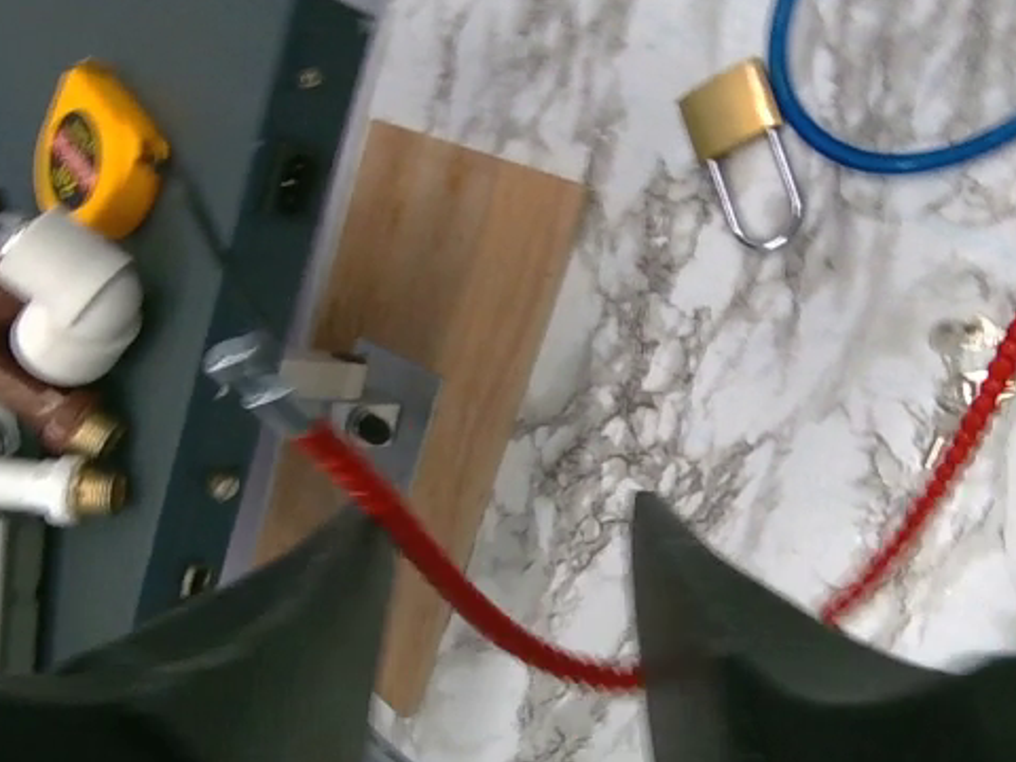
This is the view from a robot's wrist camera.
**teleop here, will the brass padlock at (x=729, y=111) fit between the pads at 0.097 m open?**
Yes

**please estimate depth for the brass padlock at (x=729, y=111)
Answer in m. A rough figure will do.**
Approximately 0.51 m

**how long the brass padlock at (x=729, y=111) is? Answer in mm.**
Approximately 115 mm

